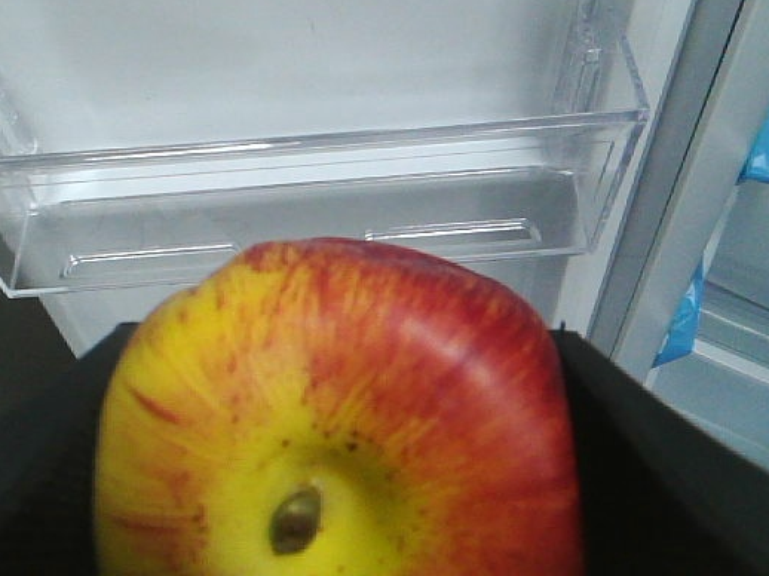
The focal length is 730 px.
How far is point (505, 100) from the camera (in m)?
0.329
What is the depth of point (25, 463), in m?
0.077
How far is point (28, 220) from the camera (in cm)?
32.9
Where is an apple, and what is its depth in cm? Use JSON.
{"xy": [367, 367], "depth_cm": 8.9}
